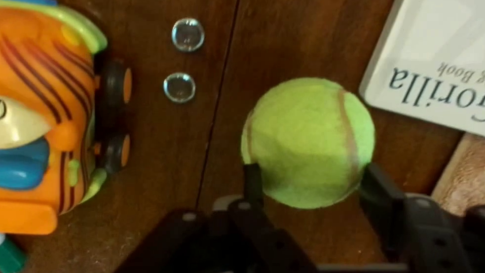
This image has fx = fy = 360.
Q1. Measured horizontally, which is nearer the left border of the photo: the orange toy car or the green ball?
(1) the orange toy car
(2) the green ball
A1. 1

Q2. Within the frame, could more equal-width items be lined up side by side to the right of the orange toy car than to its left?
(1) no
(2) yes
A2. 2

